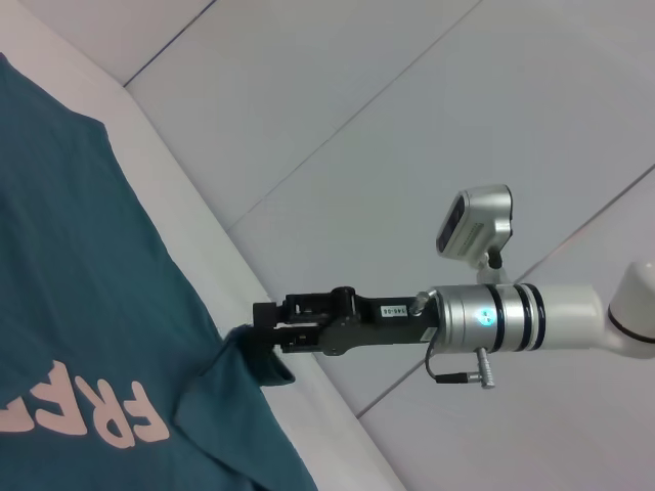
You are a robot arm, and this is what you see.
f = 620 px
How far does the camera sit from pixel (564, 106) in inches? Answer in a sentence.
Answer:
Relative to the camera, pixel (564, 106) sits at a depth of 34.7 in.
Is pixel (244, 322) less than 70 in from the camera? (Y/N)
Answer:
Y
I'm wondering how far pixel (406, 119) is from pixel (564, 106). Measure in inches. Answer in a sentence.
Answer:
In the real scene, pixel (564, 106) and pixel (406, 119) are separated by 8.9 in, point to point.
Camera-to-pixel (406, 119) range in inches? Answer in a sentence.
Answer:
Pixel (406, 119) is at a depth of 38.2 in.
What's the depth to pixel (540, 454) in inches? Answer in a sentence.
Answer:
Relative to the camera, pixel (540, 454) sits at a depth of 31.6 in.
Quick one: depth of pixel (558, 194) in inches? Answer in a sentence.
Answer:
The camera sees pixel (558, 194) at a depth of 33.9 in.
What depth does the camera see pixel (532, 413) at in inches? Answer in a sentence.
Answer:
From where the picture was taken, pixel (532, 413) is about 32.1 in away.
